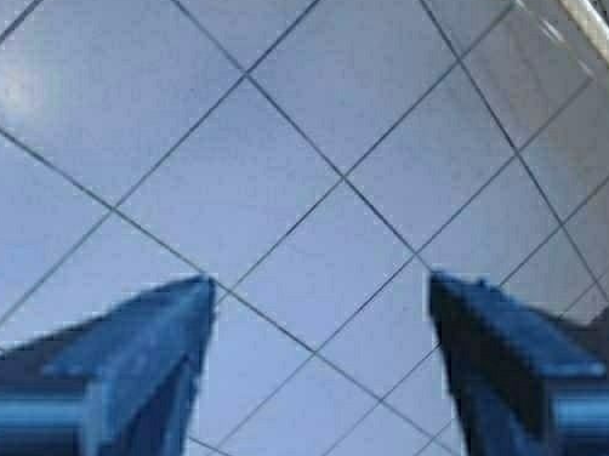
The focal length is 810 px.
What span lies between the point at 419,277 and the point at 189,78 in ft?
2.124

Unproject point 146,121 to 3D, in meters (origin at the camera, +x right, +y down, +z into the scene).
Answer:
(-0.219, -0.147, 1.132)

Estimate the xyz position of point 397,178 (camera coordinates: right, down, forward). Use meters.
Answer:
(0.161, -0.086, 1.402)

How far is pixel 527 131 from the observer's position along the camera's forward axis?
4.861 feet

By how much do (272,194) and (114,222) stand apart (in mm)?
251

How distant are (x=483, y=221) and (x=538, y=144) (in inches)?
6.95

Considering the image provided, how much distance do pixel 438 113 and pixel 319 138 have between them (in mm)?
225

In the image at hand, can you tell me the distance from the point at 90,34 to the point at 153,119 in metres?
0.149

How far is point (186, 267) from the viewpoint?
129.3 centimetres

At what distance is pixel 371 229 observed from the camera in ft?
4.716

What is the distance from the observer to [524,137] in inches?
58.54

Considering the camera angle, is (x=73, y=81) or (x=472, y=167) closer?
(x=73, y=81)

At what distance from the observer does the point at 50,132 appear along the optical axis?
3.538ft

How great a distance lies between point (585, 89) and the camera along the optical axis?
1.489 m

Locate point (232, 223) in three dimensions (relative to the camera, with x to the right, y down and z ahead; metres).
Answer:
(-0.115, -0.007, 1.293)

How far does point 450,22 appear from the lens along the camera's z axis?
128.2cm

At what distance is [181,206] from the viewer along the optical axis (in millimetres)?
1234

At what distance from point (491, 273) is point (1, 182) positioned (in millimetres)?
959

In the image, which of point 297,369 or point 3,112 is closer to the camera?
point 3,112

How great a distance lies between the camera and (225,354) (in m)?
1.435
